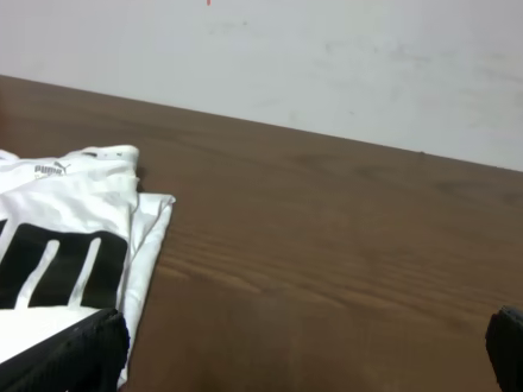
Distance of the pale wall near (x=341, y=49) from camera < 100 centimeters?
Yes
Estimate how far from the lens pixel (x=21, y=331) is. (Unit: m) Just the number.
0.252
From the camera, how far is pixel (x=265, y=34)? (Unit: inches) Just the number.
21.7
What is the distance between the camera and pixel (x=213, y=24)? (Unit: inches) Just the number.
22.1
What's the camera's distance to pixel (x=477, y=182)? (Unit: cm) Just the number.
52.8
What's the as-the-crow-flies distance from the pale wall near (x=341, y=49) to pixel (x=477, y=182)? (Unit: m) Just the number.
0.276
